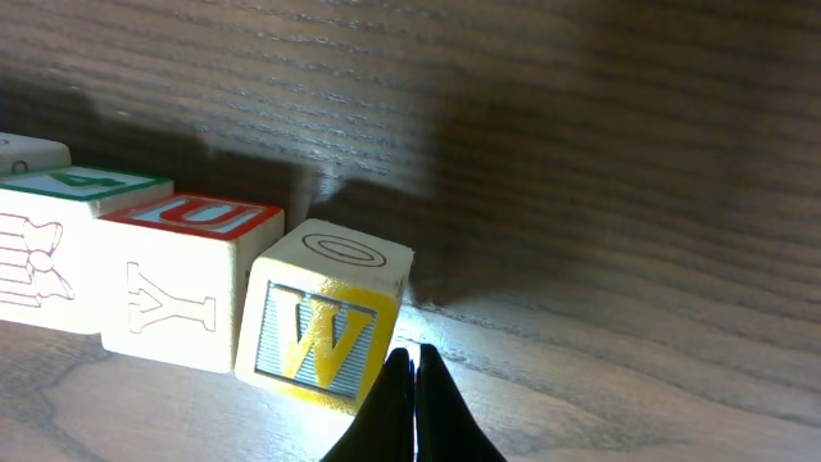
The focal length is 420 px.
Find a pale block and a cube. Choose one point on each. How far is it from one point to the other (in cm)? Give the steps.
Pale block: pixel (184, 243), depth ≈ 8.2 cm
Cube: pixel (329, 276), depth ≈ 8.3 cm
Gap across the image ≈ 2.9 cm
Depth gap = 8.3 - 8.2 = 0.1 cm
Straight-line distance = √(gap across the image² + depth gap²) = √(2.9² + 0.1²) = 2.9 cm
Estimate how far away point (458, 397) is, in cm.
7.0
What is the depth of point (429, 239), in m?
0.11
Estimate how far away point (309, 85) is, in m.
0.10
